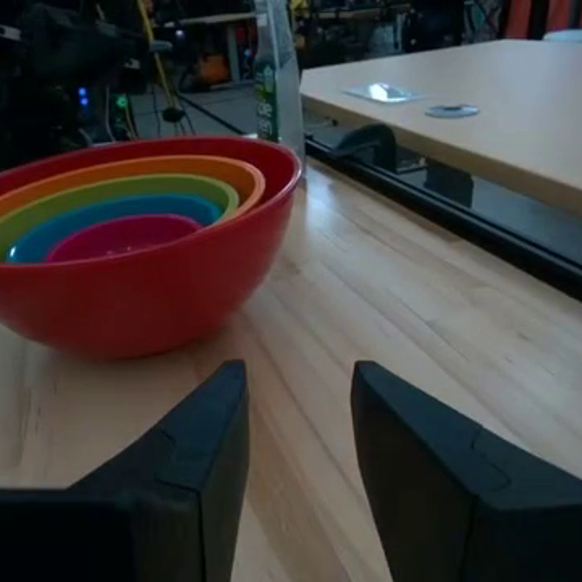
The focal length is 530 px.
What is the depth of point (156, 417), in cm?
30.9
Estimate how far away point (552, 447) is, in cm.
25.8
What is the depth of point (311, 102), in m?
0.933
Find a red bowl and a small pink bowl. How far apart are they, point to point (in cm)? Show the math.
Red bowl: at (123, 306), depth ≈ 29.1 cm
Small pink bowl: at (123, 235), depth ≈ 42.2 cm
Offset in the image plane ≈ 6.2 cm
Depth offset = 42.2 - 29.1 = 13.1 cm
Straight-line distance = √(offset in the image plane² + depth offset²) = √(6.2² + 13.1²) = 14.5 cm
